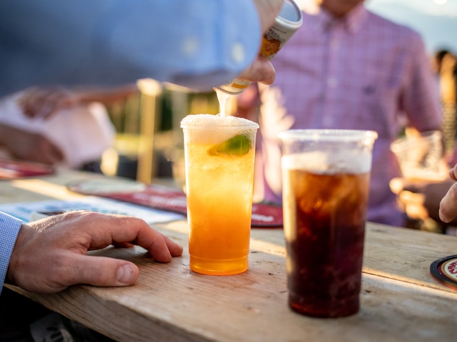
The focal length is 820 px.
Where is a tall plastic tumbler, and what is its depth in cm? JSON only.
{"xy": [324, 217], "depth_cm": 65.1}
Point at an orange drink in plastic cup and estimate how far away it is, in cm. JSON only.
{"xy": [219, 191], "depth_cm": 75.0}
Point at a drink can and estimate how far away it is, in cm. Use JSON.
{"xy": [272, 40], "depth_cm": 77.4}
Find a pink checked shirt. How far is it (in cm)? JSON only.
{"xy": [350, 93], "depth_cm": 154.2}
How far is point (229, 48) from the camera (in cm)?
68.2
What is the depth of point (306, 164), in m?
0.657
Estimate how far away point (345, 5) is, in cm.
155.4
